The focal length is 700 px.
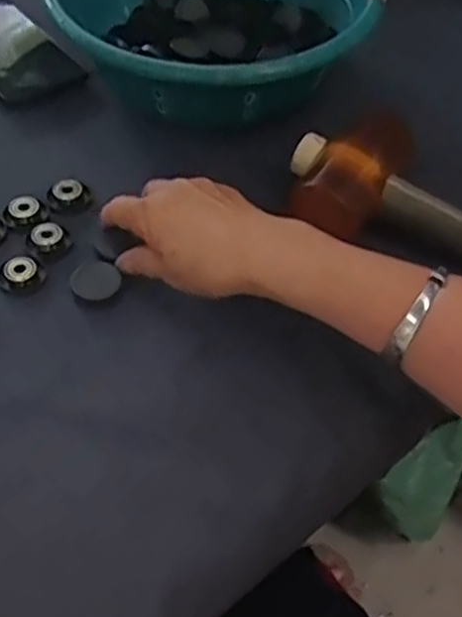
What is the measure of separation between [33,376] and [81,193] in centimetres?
16.6

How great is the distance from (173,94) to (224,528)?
12.96 inches

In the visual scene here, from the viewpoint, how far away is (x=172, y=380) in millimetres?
418

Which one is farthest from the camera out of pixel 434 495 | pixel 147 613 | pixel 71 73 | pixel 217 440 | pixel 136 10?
pixel 434 495

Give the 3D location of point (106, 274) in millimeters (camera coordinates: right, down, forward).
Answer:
(-84, -23, 468)

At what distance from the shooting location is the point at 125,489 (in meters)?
0.374

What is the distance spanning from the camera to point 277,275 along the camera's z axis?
1.318 feet

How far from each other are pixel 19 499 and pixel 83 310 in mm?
137

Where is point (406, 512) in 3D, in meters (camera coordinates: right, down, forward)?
(0.195, 0.227, 0.779)

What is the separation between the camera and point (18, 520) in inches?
14.16

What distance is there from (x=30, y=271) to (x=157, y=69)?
0.167 m

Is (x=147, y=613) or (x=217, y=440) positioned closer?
(x=147, y=613)

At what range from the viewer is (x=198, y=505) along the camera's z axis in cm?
37.7

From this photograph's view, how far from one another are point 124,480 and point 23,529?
0.192 feet

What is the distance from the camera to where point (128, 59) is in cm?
49.9

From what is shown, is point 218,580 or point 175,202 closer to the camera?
point 218,580

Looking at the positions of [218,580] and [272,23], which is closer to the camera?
[218,580]

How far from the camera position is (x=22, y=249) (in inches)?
19.17

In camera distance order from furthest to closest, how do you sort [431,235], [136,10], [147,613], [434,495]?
[434,495], [136,10], [431,235], [147,613]

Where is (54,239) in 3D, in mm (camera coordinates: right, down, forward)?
(-124, -48, 489)

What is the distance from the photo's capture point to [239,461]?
399 mm

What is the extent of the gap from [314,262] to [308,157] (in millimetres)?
127

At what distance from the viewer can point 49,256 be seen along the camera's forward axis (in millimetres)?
489
